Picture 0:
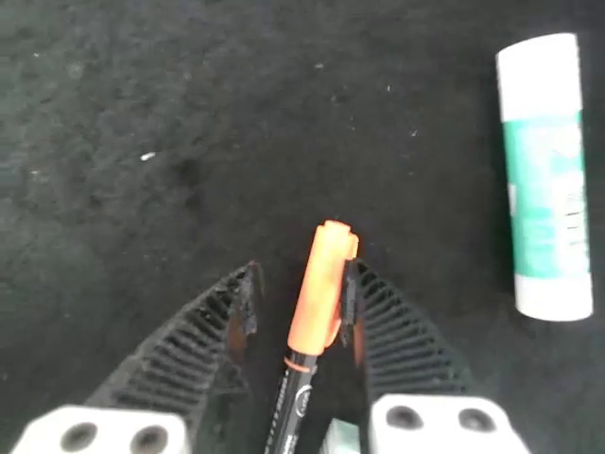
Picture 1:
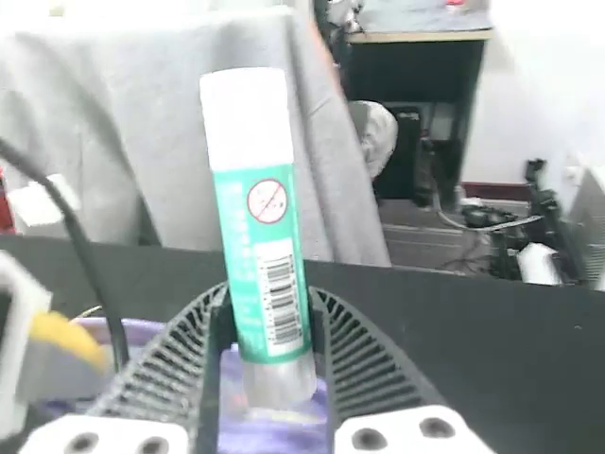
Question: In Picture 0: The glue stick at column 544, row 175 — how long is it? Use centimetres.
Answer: About 8.4cm.

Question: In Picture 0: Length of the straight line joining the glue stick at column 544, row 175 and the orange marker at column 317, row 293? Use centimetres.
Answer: About 7.6cm.

